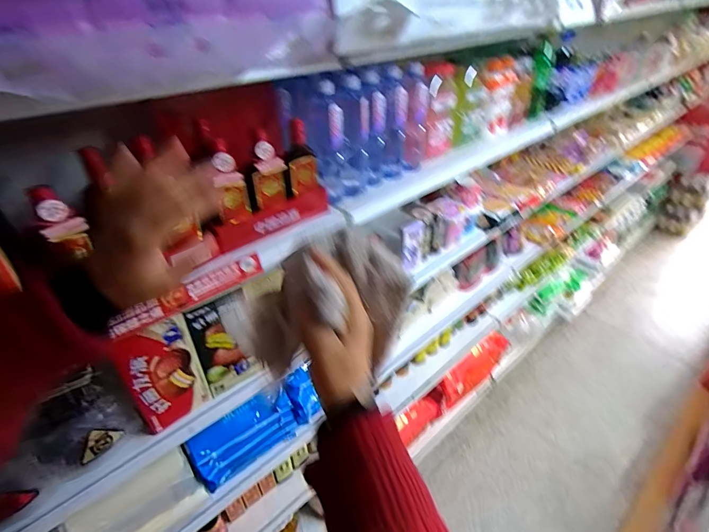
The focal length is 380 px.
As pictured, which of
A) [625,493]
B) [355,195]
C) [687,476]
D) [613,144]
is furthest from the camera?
[613,144]

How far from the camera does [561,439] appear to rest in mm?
1850

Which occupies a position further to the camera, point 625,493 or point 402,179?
point 625,493

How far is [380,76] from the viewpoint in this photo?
31.16 inches

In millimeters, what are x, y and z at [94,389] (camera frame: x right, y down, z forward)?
(-429, 204, 631)

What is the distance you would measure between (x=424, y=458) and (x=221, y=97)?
1.647 m

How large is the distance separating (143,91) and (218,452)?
2.527 ft

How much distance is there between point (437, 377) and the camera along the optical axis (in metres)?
1.529

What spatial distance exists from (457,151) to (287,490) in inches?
44.15

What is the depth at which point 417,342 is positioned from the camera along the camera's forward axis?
4.170ft

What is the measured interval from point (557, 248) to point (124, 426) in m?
2.152

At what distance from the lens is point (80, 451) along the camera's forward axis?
2.146ft

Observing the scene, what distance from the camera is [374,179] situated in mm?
885

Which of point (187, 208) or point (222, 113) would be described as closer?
point (187, 208)

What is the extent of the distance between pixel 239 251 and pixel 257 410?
1.431 ft

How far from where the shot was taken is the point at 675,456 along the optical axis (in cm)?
169.7

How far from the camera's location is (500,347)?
6.190 ft

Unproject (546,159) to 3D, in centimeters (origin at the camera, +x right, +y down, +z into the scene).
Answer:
(81.4, -45.2, 162.9)

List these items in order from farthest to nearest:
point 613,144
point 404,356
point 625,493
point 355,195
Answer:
point 613,144, point 625,493, point 404,356, point 355,195

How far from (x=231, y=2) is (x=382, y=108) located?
42.6 centimetres

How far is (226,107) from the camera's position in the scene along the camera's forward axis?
633 millimetres

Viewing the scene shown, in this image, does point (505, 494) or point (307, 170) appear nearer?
point (307, 170)

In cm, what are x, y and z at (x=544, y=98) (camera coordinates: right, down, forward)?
(65.9, -58.1, 132.6)
